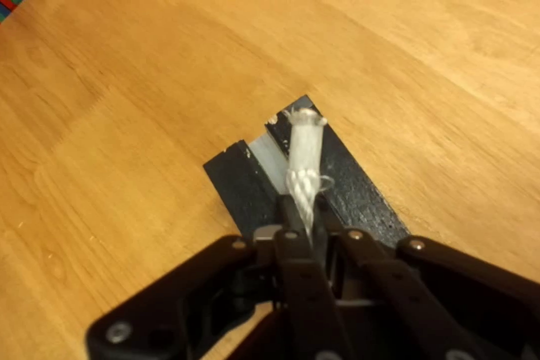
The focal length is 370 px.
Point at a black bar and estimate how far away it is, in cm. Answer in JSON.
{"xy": [240, 187], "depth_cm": 18.9}
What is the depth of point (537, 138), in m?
0.215
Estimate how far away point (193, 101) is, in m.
0.275
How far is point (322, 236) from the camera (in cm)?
14.5
